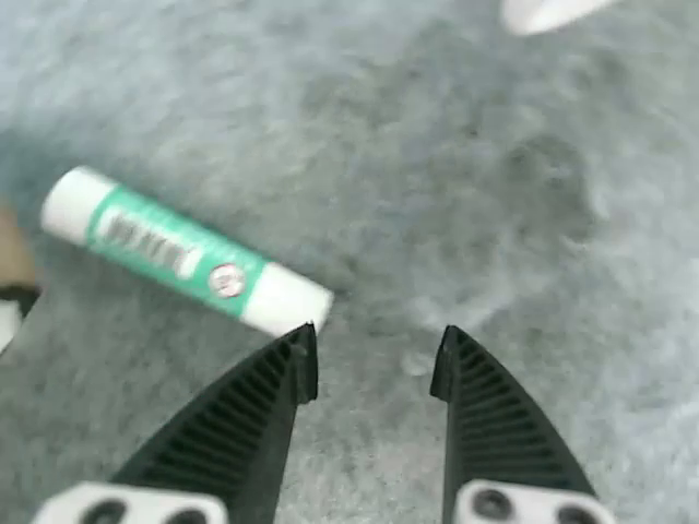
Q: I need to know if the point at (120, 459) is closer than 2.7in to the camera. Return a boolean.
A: false
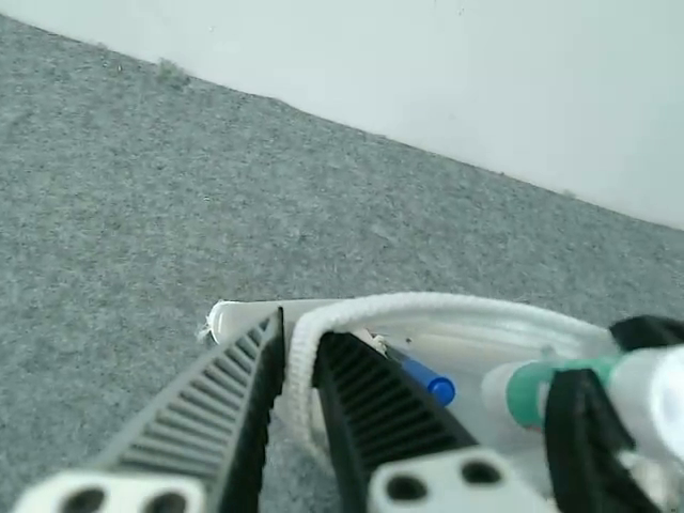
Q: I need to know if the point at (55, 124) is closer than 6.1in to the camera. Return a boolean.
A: false
